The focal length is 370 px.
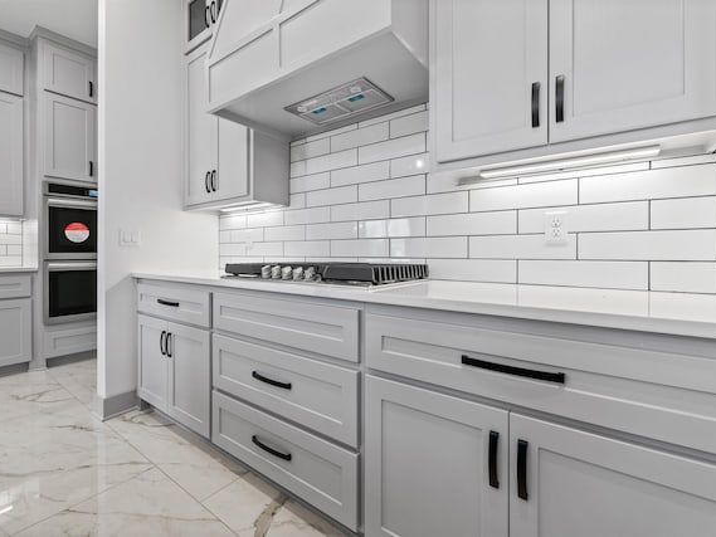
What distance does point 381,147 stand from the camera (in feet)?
6.23

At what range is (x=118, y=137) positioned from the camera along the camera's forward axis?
7.55 feet

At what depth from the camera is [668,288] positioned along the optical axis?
123 centimetres

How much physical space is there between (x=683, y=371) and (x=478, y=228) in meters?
0.96

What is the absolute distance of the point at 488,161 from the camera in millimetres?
1271

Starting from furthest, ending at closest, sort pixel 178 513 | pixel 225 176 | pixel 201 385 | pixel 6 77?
pixel 6 77 → pixel 225 176 → pixel 201 385 → pixel 178 513

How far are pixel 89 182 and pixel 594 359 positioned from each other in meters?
4.26

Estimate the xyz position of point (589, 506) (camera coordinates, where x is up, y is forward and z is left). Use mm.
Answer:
(-546, 860, -530)

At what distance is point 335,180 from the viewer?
2101mm

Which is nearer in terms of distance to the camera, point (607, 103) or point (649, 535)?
point (649, 535)

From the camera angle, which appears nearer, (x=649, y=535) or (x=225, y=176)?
(x=649, y=535)

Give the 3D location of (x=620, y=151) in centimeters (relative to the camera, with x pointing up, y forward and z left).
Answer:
(36, 115, -81)

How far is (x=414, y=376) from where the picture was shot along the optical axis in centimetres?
110

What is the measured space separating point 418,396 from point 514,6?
1.26 metres

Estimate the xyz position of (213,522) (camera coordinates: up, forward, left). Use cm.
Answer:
(-98, 141, 56)

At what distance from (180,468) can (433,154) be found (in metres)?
1.84

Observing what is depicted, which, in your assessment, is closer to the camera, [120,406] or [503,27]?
[503,27]

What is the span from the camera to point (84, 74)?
354 centimetres

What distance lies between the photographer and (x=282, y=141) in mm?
2286

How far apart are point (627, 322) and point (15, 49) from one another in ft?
16.1

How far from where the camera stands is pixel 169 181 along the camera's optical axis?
2554mm

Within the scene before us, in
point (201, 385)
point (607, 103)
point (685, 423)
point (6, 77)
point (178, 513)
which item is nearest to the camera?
point (685, 423)

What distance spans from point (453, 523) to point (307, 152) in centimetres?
194
